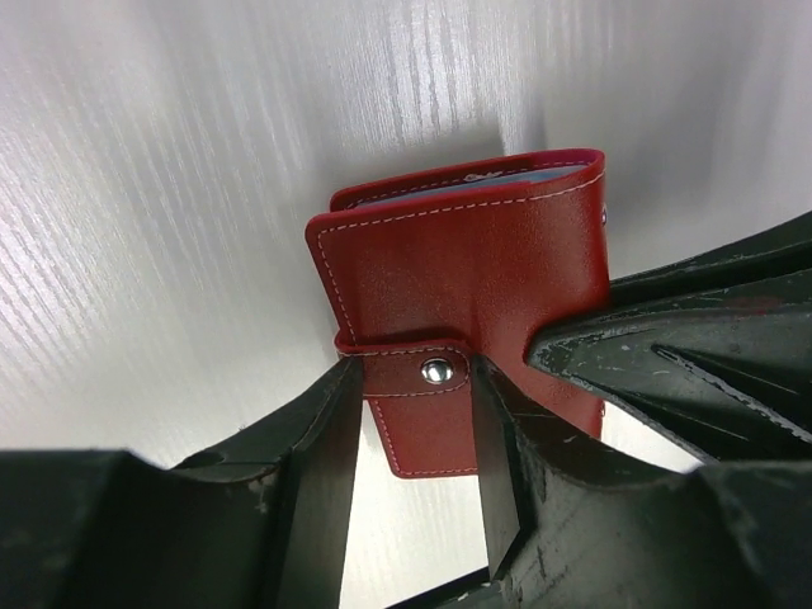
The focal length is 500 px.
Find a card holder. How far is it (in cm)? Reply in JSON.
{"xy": [444, 265], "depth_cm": 13.5}
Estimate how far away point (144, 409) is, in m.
0.153
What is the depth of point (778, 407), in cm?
12.4
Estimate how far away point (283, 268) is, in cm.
14.7
